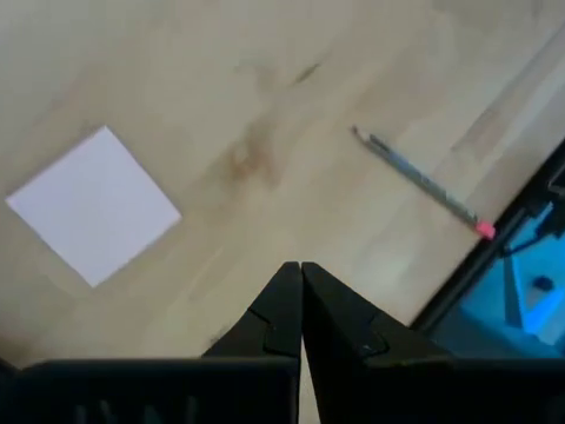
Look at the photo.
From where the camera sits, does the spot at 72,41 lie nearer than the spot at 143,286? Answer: Yes.
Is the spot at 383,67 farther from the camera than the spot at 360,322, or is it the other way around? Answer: spot at 383,67
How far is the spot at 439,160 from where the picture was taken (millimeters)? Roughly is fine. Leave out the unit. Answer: 344
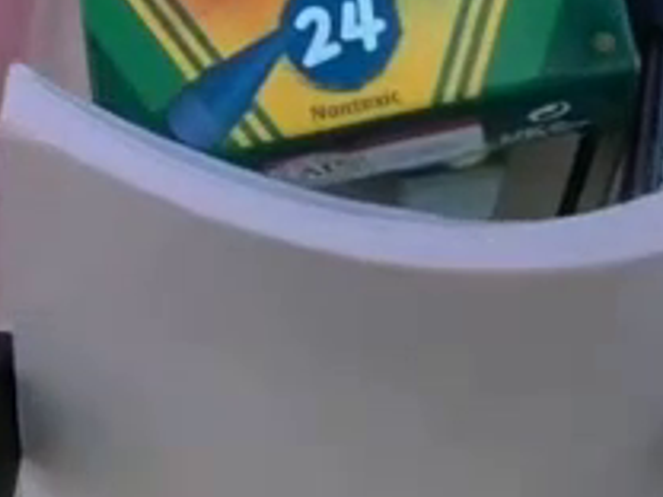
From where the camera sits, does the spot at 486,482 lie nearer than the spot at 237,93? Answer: Yes.
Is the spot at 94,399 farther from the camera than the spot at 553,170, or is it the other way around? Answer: spot at 553,170
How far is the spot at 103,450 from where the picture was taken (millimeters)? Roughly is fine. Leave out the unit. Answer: 103
